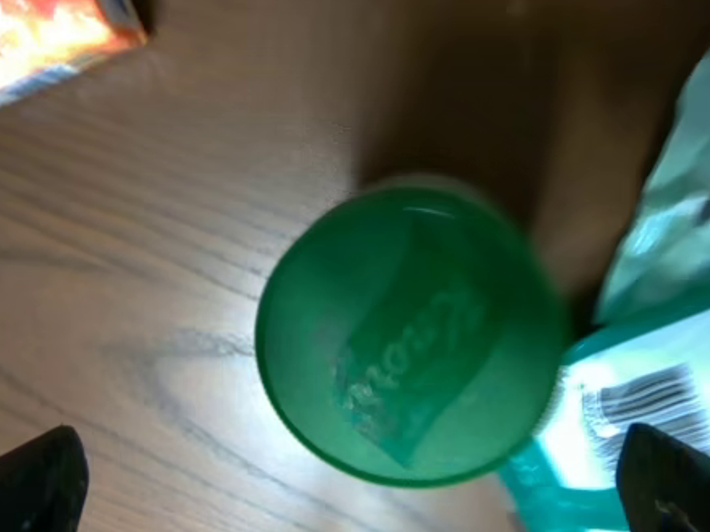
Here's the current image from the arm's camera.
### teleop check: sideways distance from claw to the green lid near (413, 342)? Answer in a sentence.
Compared with the fingertips, the green lid near (413, 342) sits off to the side by 1.4 centimeters to the right.

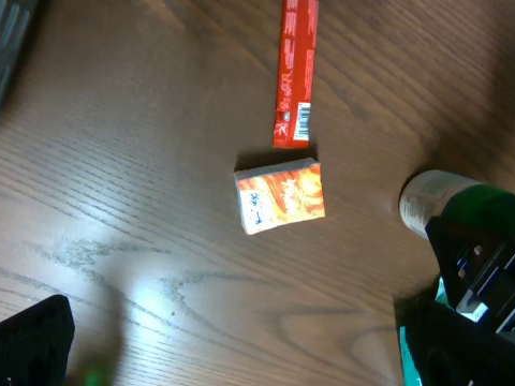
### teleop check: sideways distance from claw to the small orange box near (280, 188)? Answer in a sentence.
Compared with the fingertips, the small orange box near (280, 188) sits off to the side by 3.7 centimeters to the right.

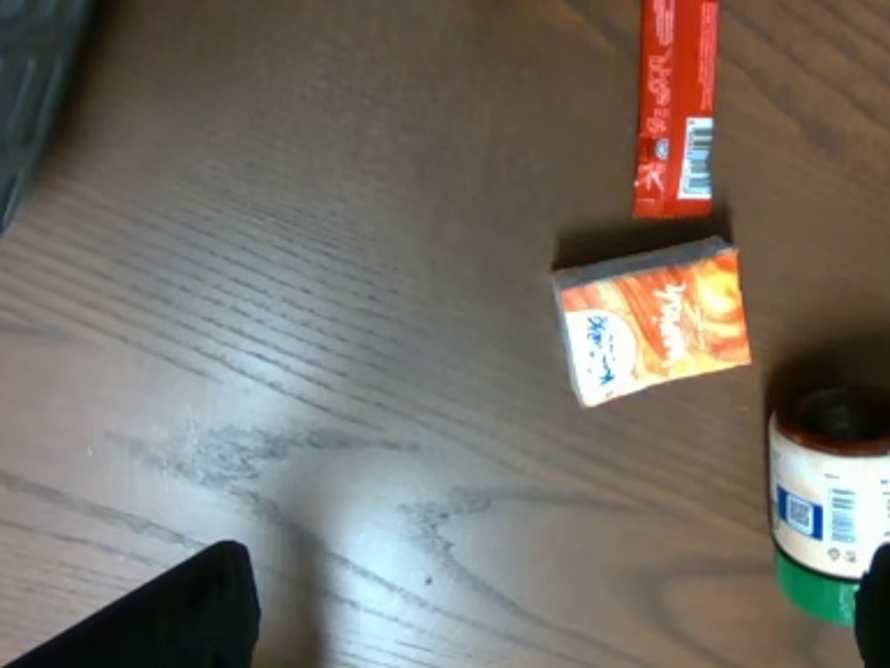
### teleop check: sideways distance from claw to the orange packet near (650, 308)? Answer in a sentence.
Compared with the fingertips, the orange packet near (650, 308) sits off to the side by 3.9 centimeters to the right.

